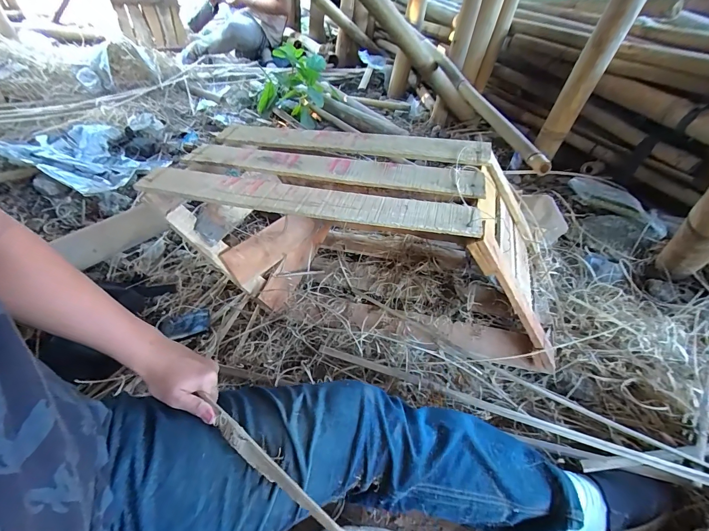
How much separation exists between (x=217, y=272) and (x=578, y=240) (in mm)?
1035

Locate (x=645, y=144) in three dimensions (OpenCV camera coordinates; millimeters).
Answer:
(964, -403, 1095)

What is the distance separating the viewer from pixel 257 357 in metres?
0.68

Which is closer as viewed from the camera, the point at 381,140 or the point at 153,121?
the point at 381,140

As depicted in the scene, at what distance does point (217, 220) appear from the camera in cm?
69.7

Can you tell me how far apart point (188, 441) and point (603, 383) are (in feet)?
2.41

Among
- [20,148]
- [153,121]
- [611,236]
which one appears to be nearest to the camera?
[611,236]

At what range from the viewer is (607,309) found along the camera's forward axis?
69.8cm

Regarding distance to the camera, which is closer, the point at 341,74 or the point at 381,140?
the point at 381,140

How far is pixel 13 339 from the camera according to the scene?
229 mm

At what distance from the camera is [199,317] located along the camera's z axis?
0.75m

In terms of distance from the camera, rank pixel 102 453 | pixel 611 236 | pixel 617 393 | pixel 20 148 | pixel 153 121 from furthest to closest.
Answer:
pixel 153 121 → pixel 20 148 → pixel 611 236 → pixel 617 393 → pixel 102 453

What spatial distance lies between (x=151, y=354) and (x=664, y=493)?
80.2cm

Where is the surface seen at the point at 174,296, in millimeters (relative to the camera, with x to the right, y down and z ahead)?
(-434, 75, 796)

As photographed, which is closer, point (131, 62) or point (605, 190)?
point (605, 190)

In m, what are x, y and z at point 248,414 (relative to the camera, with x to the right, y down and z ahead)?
(-0.134, 0.188, 0.415)

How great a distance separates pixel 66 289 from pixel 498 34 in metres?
1.69

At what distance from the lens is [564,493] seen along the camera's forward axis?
0.48m

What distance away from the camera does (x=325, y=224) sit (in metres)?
0.88

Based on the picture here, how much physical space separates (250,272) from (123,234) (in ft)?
1.63

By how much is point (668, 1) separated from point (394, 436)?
207.7 centimetres

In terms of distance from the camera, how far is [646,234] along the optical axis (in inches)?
37.77

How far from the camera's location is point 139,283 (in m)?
0.80
